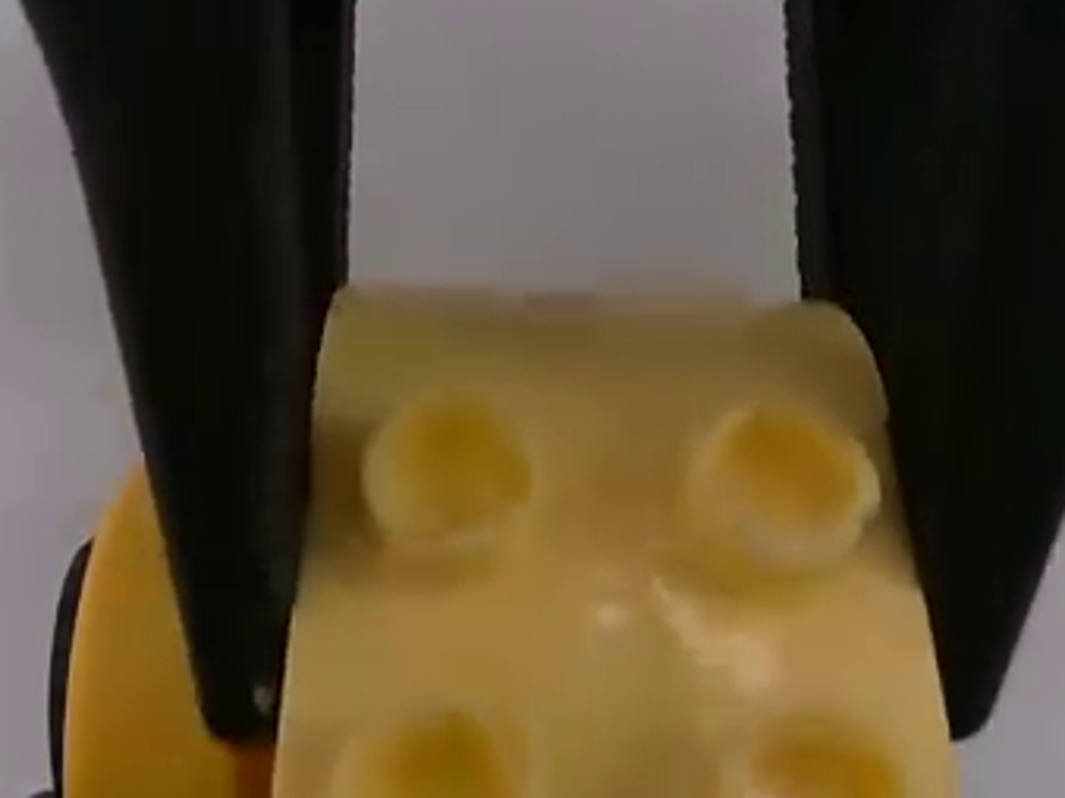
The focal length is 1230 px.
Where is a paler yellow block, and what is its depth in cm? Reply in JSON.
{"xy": [617, 761], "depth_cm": 6.1}
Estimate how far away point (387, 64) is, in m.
0.169
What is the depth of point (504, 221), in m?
0.150
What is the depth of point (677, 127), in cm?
16.3
